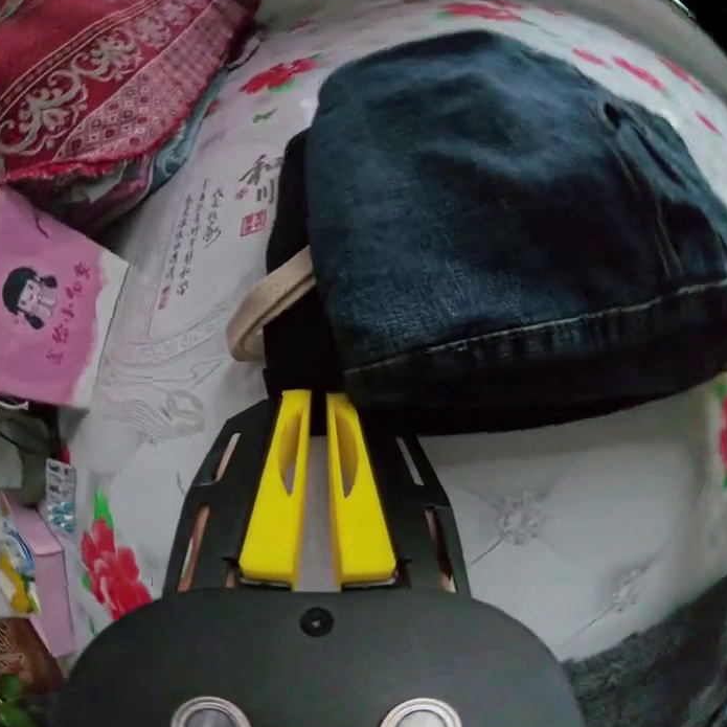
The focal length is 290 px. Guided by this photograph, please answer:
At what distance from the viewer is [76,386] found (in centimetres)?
21.2

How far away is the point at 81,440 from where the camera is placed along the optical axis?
21.9 centimetres

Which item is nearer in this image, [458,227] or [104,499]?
[458,227]

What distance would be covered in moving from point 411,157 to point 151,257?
29.5cm

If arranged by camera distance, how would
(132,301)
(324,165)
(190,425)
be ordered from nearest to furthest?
(324,165) → (190,425) → (132,301)

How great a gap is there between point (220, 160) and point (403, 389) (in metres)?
0.359

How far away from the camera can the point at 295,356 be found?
0.468 feet

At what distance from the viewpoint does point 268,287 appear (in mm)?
141

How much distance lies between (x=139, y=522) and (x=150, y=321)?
18.6cm

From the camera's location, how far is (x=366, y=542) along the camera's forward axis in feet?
0.206

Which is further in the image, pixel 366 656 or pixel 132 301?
pixel 132 301

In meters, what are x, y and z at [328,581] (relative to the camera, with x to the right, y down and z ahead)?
(-0.017, 0.127, 0.141)

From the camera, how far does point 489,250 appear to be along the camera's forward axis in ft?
0.345

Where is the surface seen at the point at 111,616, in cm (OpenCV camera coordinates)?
(-25.9, 26.4, 15.4)

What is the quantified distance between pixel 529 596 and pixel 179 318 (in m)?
0.326

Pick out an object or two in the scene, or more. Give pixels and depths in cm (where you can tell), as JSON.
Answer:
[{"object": "gray woolly cloth", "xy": [686, 657]}, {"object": "white flowered bed sheet", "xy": [550, 510], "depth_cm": 13.3}, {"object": "beige strap", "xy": [268, 307], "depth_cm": 14.0}, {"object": "pink box", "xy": [22, 312]}, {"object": "red patterned blanket", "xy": [48, 82]}]

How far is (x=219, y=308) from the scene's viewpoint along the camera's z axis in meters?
0.213

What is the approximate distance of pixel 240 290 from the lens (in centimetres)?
21.2
